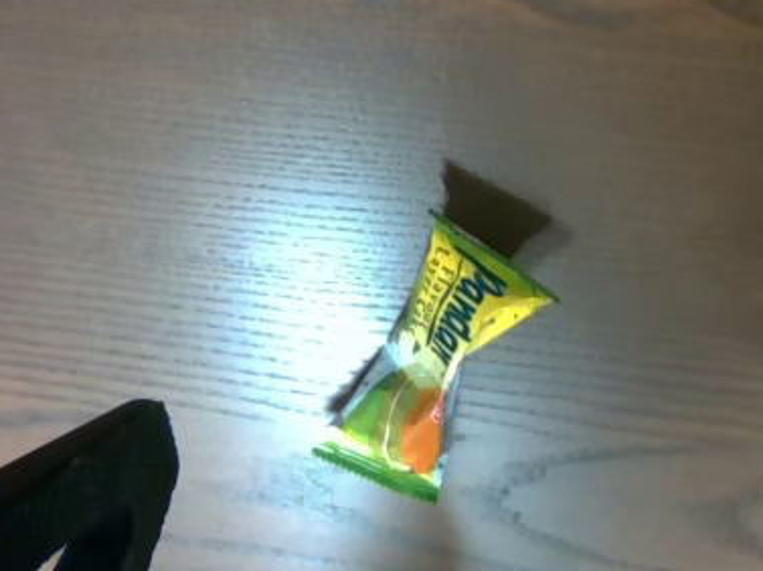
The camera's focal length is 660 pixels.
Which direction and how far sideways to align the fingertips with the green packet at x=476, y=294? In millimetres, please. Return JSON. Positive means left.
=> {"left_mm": -3}
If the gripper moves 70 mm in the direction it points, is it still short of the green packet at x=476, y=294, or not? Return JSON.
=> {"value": true}
